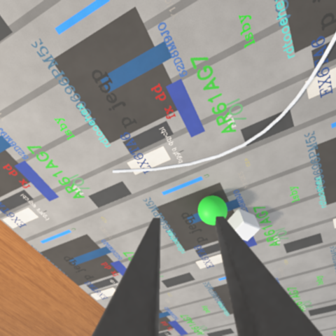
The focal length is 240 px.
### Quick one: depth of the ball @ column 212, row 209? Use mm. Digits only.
317

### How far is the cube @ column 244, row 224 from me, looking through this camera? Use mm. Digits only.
338

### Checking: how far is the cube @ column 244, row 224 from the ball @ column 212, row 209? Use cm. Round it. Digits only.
6

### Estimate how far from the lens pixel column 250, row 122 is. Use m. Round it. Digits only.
0.29

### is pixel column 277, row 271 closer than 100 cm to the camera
yes

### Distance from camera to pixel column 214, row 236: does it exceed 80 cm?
no

